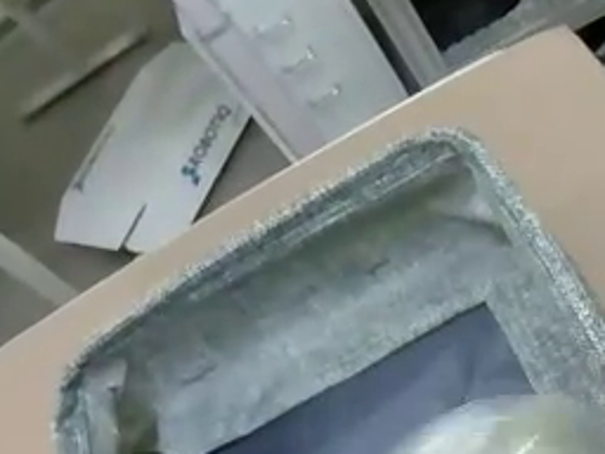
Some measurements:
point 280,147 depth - 192 centimetres.
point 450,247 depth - 37 centimetres.
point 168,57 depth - 234 centimetres.
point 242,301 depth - 38 centimetres.
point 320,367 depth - 39 centimetres.
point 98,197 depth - 215 centimetres.
